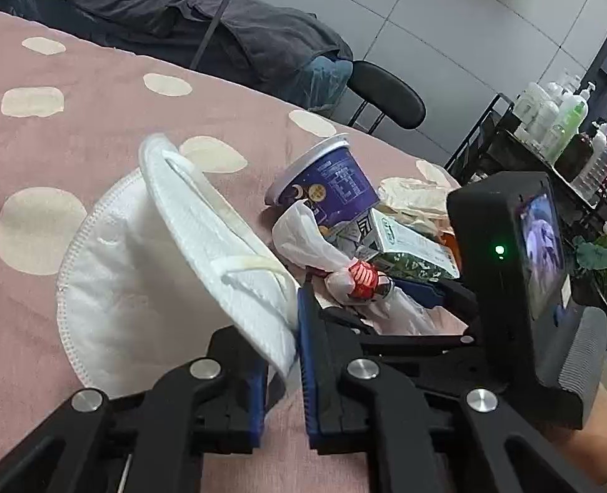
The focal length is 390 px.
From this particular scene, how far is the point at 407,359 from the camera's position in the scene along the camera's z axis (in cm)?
16.7

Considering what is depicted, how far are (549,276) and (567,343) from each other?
32 mm

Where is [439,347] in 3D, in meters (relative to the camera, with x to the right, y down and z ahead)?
(0.063, 0.048, 0.166)

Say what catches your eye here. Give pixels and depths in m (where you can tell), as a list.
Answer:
- stool (385,92): 1.192 m
- white face mask (185,273)

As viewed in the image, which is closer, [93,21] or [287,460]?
[287,460]

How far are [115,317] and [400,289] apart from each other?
196 millimetres

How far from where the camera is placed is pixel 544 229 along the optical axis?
0.152 m

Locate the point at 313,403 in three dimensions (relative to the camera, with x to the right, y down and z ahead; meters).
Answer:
(0.002, 0.034, 0.078)

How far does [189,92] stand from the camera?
444mm

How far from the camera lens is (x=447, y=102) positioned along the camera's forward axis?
4.114 ft

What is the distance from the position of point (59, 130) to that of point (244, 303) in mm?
301

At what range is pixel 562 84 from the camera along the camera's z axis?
917mm

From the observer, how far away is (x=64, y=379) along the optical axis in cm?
15.5

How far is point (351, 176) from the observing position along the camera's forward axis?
0.292 m

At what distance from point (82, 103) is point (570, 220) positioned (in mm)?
1017

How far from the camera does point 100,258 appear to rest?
0.116m

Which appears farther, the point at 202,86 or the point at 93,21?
the point at 93,21

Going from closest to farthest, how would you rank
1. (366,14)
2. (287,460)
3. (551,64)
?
(287,460)
(551,64)
(366,14)
